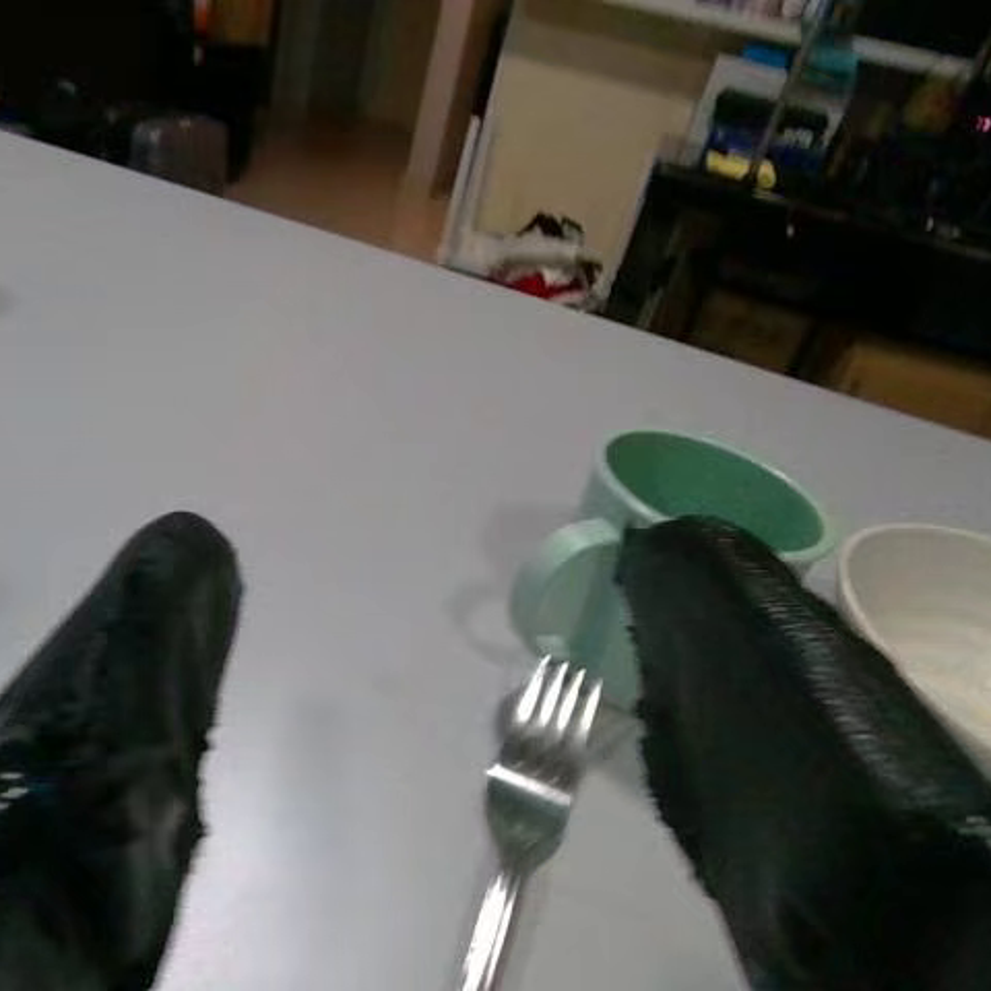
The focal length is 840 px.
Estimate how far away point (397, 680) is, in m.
0.283
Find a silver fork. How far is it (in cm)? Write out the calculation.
Position in the image: (533, 779)
Edge pixels: (488, 818), (559, 839)
Apparent size = √((559 - 488)² + (839 - 818)²) = 74 px
Physical size ≈ 2.1 cm
Depth = focal length · physical size / apparent size = 840 · 2.1 / 74 = 23.8 cm
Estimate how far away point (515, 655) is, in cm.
30.5
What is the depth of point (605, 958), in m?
0.213
